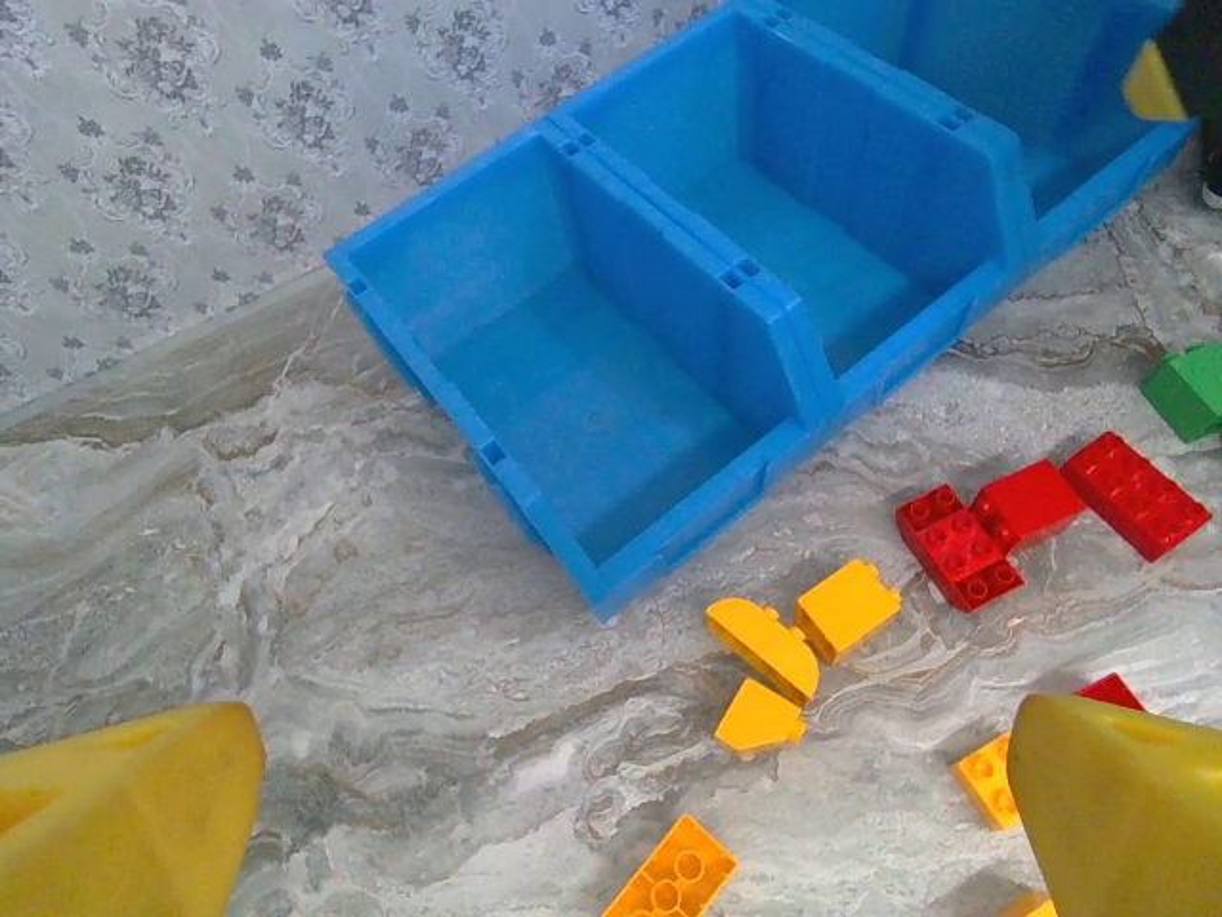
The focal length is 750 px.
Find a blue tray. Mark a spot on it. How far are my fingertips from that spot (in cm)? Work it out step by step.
Where the fingertips would meet: pixel (630, 741), depth ≈ 9.3 cm
Blue tray: pixel (663, 291), depth ≈ 42.4 cm
Ahead = object depth - fingertip depth = 42.4 - 9.3 = 33.1 cm
Right of the fingertips ≈ 2.3 cm
Down from the fingertips ≈ -13.0 cm
Total distance = sqrt(ahead^2 + right^2 + down^2) = sqrt(33.1^2 + 2.3^2 + (-13.0)^2) = 35.6 cm
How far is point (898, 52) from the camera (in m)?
0.56
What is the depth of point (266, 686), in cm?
41.7
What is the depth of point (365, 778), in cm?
38.7
